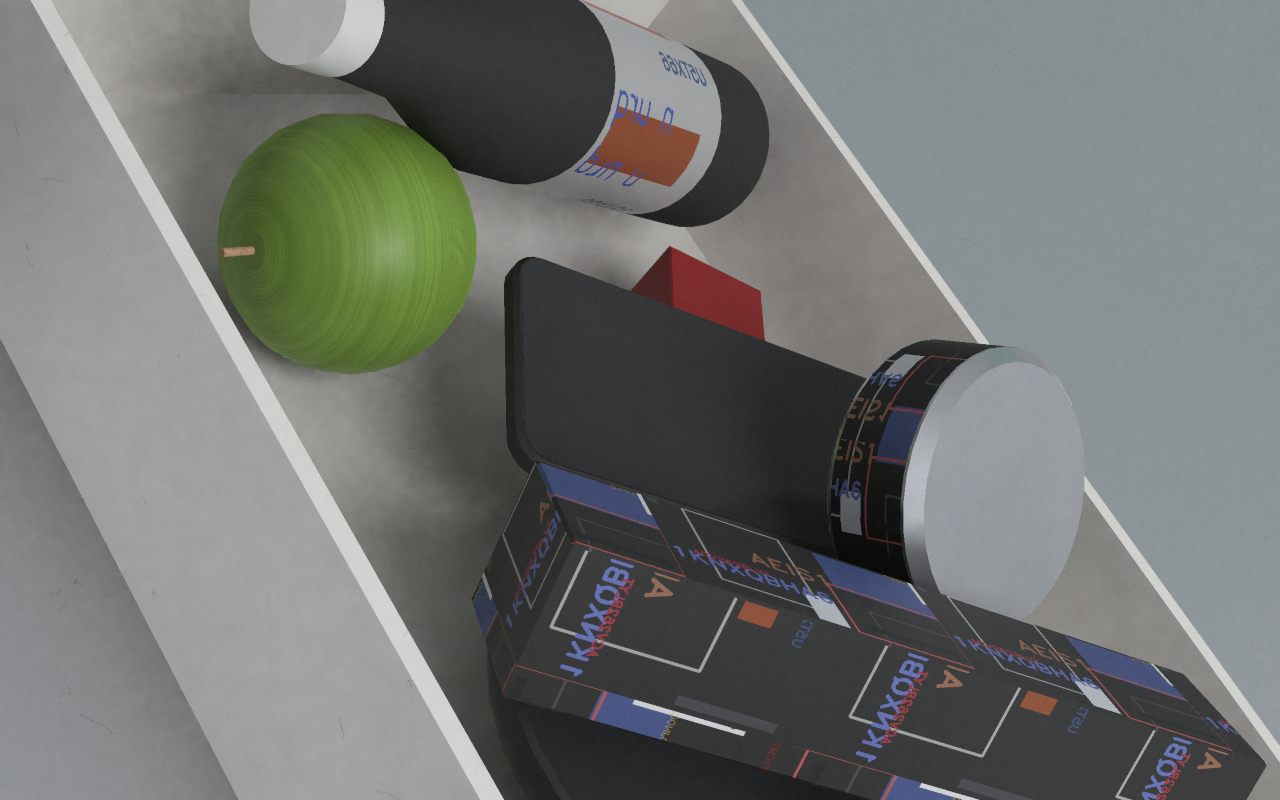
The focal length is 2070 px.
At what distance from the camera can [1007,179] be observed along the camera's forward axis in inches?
38.00

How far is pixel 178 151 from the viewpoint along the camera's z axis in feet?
2.082

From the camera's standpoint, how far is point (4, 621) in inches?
19.52

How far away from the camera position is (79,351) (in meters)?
0.527

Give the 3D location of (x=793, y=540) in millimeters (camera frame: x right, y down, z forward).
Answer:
(45, 41, 607)

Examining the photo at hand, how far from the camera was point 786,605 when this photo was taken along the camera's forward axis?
501mm

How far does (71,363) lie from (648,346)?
0.563 ft

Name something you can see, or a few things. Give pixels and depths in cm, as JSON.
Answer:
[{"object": "can", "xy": [960, 474], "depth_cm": 57.6}, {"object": "phone", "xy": [669, 404], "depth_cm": 60.8}]

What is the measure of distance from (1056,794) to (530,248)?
27.2cm

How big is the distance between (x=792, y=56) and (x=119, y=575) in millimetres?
483

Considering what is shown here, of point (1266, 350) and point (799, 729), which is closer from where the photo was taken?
point (799, 729)

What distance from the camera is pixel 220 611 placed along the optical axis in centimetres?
49.9

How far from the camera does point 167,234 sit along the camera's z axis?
49.9 cm

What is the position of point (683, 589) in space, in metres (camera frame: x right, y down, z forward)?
(0.010, 0.045, 0.488)

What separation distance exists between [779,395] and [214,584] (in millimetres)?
206

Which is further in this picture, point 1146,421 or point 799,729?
point 1146,421

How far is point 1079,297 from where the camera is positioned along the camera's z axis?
3.057ft

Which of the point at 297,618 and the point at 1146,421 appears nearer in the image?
the point at 297,618
